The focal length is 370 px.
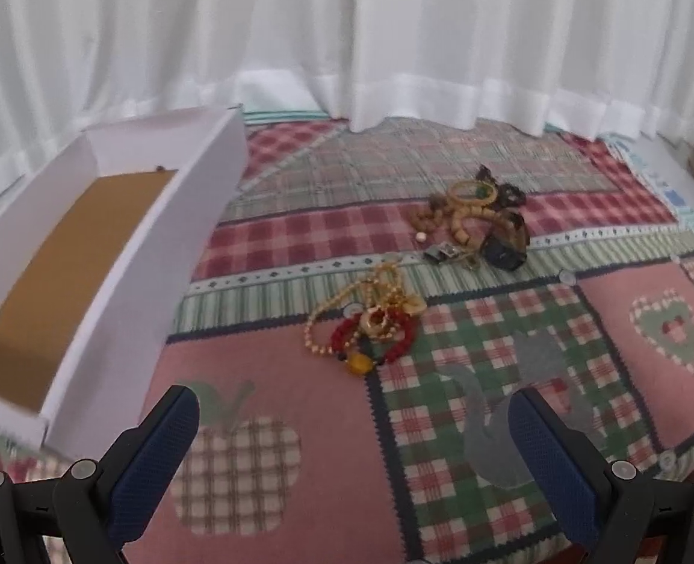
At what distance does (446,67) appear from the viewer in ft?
1.817

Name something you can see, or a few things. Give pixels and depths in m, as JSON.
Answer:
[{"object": "patchwork quilt", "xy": [259, 368], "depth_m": 0.303}, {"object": "brown floor", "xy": [72, 271], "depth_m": 0.381}]

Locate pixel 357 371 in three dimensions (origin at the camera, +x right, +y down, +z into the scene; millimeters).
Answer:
(9, 72, 295)

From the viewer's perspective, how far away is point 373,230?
1.381 ft

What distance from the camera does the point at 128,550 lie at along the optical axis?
0.185m

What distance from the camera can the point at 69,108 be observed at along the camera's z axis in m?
0.525

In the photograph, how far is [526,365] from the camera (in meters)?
0.299

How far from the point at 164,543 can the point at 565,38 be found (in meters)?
0.869

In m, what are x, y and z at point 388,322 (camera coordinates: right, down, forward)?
(0.037, 0.036, 0.327)

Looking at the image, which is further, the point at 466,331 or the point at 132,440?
the point at 466,331

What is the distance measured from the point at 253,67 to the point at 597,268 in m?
0.661

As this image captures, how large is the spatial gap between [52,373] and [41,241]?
0.257 meters

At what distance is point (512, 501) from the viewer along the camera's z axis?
8.47 inches

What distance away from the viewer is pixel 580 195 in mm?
488

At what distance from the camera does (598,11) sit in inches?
17.73

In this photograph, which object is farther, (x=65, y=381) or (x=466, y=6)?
(x=466, y=6)

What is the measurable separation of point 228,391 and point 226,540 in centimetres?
12.4

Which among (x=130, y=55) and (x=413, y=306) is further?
(x=130, y=55)
